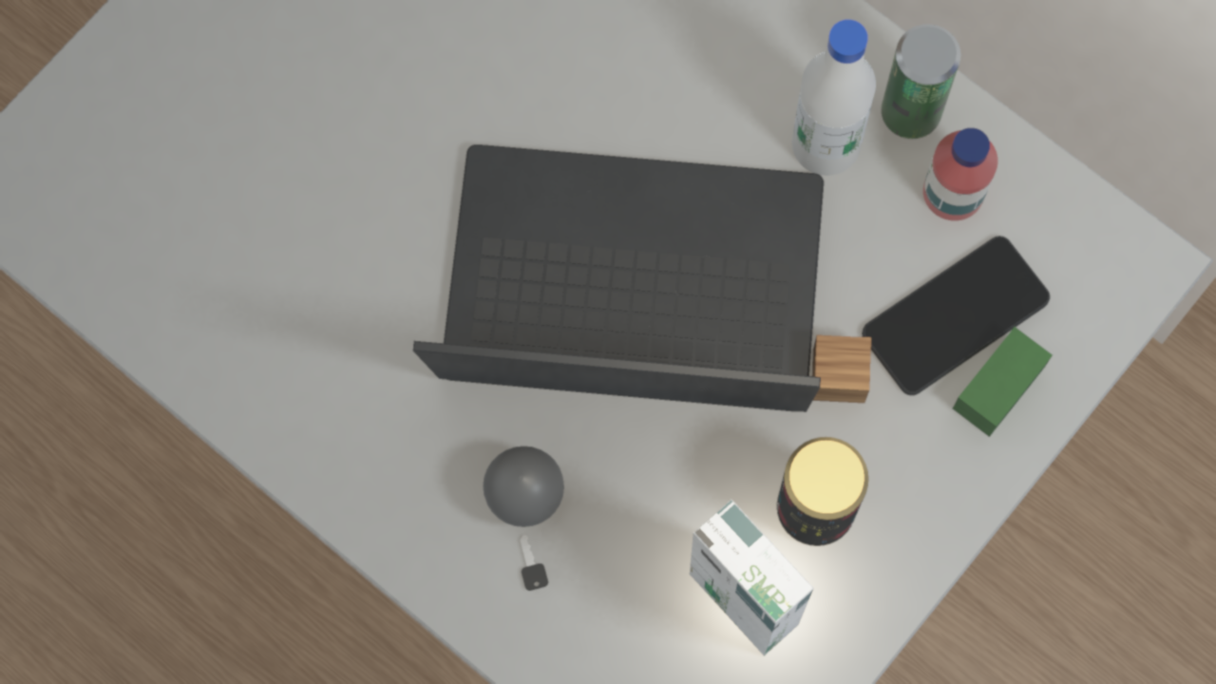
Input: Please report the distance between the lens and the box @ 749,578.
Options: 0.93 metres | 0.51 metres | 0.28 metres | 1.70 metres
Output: 1.70 metres
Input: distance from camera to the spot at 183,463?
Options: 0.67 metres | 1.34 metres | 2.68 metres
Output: 2.68 metres
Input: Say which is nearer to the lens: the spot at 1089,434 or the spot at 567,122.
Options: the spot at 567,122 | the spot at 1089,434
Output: the spot at 567,122
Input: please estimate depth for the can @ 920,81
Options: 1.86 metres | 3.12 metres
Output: 1.86 metres
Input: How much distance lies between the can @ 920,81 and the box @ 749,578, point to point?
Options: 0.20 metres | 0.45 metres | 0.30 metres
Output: 0.45 metres
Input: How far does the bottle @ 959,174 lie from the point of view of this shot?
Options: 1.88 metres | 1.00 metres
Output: 1.88 metres
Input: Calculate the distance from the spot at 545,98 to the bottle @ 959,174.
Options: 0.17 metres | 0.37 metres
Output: 0.37 metres
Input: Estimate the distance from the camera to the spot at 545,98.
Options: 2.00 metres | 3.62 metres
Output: 2.00 metres
